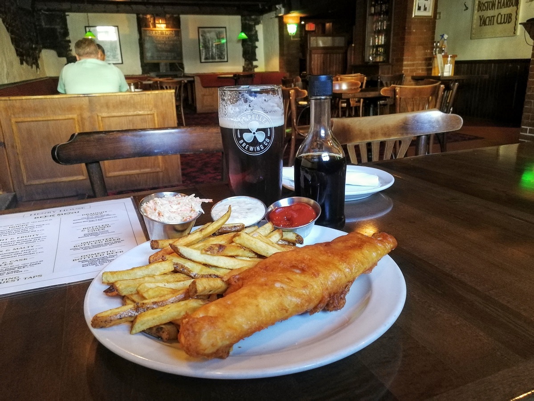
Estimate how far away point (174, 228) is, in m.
0.435
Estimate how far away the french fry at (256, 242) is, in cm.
40.5
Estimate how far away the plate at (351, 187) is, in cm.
71.8
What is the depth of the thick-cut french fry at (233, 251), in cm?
40.4
